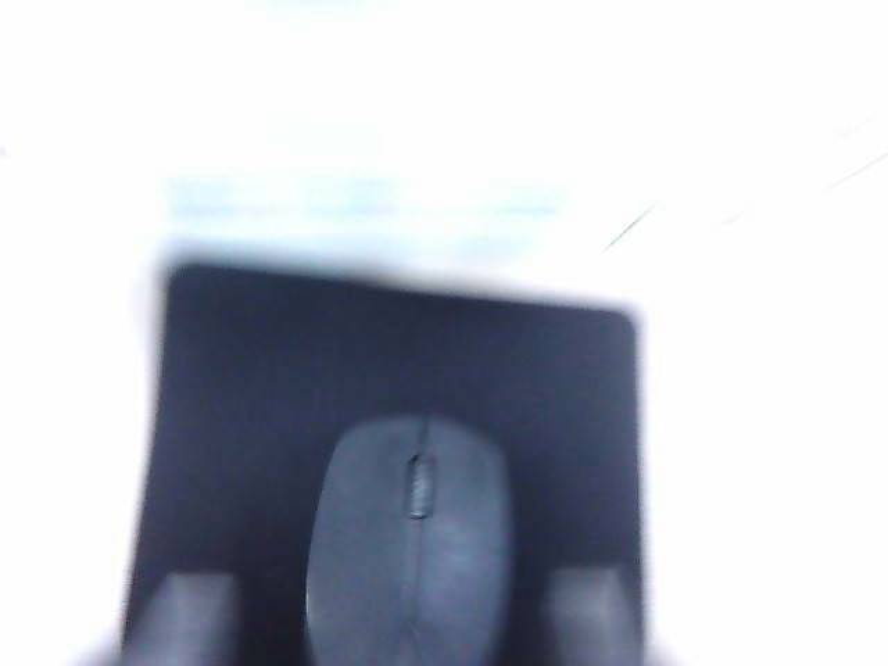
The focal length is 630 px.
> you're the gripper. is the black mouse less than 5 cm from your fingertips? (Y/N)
N
